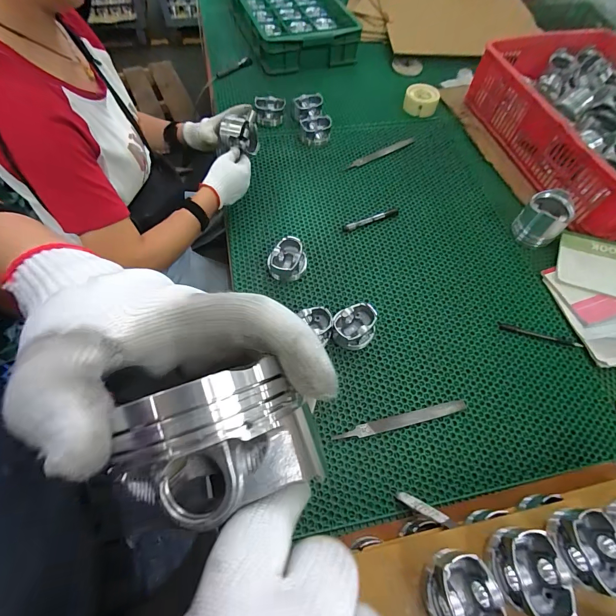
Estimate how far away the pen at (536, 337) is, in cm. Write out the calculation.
Edges: (498, 326), (583, 346)
Real size across the line of sight ≈ 17.1 cm
Apparent size = √((583 - 498)² + (346 - 326)²) = 87 px
Focal length ≈ 340 px
Distance from the camera = focal length × real size / apparent size = 340 × 17.1 / 87 = 66.8 cm
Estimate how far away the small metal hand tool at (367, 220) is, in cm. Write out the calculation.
Edges: (343, 230), (398, 211)
Real size across the line of sight ≈ 13.6 cm
Apparent size = √((398 - 343)² + (230 - 211)²) = 58 px
Distance from the camera = focal length × real size / apparent size = 340 × 13.6 / 58 = 79.7 cm
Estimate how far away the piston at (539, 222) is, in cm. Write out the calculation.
Edges: (566, 192), (520, 244)
Real size across the line of sight ≈ 15.7 cm
Apparent size = √((566 - 520)² + (244 - 192)²) = 69 px
Distance from the camera = focal length × real size / apparent size = 340 × 15.7 / 69 = 77.4 cm
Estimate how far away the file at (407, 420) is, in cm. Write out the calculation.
Edges: (331, 439), (465, 404)
Real size across the line of sight ≈ 23.5 cm
Apparent size = √((465 - 331)² + (439 - 404)²) = 138 px
Distance from the camera = focal length × real size / apparent size = 340 × 23.5 / 138 = 57.9 cm
